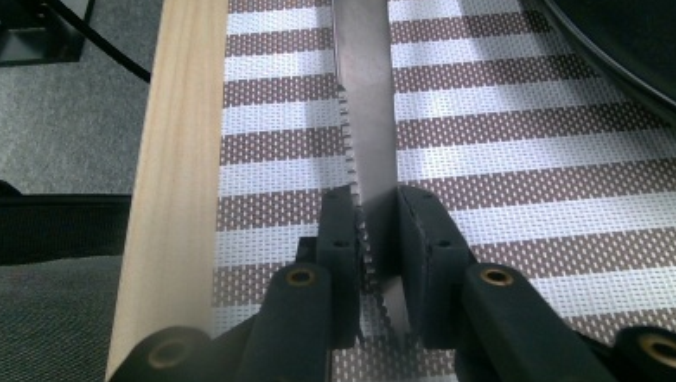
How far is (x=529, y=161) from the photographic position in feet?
0.393

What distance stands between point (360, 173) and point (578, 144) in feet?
0.260

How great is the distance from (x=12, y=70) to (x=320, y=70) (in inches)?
49.42

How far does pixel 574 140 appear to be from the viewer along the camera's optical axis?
122 millimetres

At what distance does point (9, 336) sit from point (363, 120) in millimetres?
200

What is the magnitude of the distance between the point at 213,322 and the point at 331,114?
0.075m

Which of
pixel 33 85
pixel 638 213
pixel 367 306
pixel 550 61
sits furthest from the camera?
pixel 33 85

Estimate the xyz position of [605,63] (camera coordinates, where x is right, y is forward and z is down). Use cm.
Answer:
(7.3, 10.0, -3.5)

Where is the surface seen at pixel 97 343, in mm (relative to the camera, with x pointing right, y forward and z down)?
(-115, 179, 73)

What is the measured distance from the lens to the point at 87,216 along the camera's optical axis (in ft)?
0.939

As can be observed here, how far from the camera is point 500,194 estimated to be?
0.380ft

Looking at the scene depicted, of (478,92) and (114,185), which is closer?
(478,92)

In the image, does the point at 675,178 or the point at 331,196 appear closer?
the point at 331,196

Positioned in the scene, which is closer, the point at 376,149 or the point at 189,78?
the point at 376,149

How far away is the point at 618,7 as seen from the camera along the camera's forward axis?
0.132 metres

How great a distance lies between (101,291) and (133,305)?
12.2 centimetres

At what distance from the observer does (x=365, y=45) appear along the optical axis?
0.095 meters

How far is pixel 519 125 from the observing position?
0.125 metres

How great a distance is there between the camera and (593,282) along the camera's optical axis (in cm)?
10.4

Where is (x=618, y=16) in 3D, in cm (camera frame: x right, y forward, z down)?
(9.8, 12.9, -6.1)

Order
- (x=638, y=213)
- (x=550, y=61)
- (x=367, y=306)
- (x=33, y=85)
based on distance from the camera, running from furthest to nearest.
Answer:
(x=33, y=85), (x=550, y=61), (x=638, y=213), (x=367, y=306)

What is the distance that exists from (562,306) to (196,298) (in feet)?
0.339

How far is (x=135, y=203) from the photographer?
121mm
